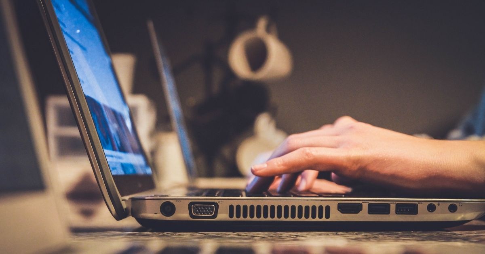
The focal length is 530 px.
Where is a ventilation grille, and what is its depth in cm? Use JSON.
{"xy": [279, 211], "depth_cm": 30.4}
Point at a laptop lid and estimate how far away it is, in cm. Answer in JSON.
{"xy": [172, 101], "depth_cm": 71.2}
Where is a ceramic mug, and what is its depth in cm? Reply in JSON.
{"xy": [260, 54], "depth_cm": 94.7}
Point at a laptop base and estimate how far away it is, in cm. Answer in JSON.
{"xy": [293, 225], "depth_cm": 30.8}
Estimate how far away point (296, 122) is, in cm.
103.6
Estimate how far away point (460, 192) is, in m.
0.341
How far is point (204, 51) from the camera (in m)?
1.073
